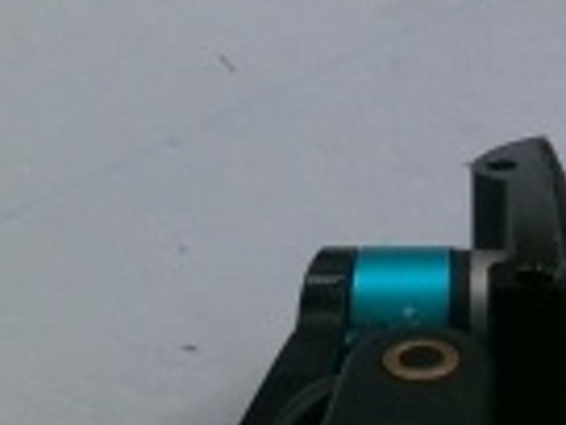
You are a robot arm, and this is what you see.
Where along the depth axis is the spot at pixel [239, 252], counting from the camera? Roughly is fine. 17 cm
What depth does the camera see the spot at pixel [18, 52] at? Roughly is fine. 20 cm
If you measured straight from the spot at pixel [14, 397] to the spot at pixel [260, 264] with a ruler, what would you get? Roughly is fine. 4 cm
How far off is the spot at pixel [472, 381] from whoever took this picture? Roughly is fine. 7 cm
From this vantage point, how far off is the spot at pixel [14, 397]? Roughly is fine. 15 cm
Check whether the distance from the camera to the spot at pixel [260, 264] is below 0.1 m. no
